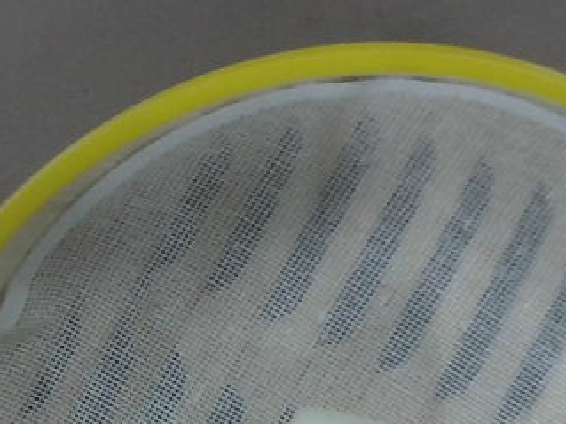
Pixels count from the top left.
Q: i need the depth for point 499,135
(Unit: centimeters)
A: About 18.8 centimeters
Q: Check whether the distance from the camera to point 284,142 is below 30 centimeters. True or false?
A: True
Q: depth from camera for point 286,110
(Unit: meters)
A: About 0.192 meters
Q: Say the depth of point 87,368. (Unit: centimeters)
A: About 21.1 centimeters
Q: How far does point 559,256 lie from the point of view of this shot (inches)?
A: About 7.7 inches
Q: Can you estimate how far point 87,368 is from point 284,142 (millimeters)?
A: About 75 millimeters
